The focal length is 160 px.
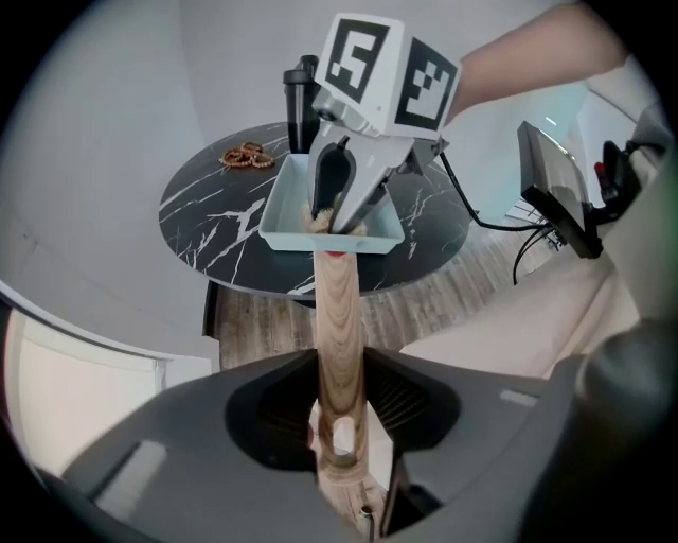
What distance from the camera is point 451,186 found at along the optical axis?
0.349 m

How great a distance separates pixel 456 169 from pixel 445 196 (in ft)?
3.767

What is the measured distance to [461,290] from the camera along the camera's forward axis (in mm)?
999

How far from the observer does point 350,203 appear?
0.482 feet

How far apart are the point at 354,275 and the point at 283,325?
78.7cm

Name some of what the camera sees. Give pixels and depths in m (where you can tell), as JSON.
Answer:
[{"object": "pan", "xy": [281, 217], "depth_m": 0.211}, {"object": "dark bottle", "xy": [301, 100]}]

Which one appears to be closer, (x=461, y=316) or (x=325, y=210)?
(x=325, y=210)

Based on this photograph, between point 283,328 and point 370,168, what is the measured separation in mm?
837

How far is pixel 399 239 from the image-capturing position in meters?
0.171

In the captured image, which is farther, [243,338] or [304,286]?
[243,338]

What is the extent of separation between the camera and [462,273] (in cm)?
107.5

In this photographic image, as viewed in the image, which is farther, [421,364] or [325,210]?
[325,210]

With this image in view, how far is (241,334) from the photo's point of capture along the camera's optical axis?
29.14 inches

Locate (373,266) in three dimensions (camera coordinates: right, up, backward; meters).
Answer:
(0.043, 0.005, -0.193)

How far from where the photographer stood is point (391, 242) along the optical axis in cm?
17.4

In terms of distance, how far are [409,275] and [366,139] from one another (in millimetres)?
157

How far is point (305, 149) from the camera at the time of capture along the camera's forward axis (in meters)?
0.312

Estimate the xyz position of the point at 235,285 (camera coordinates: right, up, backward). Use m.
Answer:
(-0.114, -0.017, -0.159)
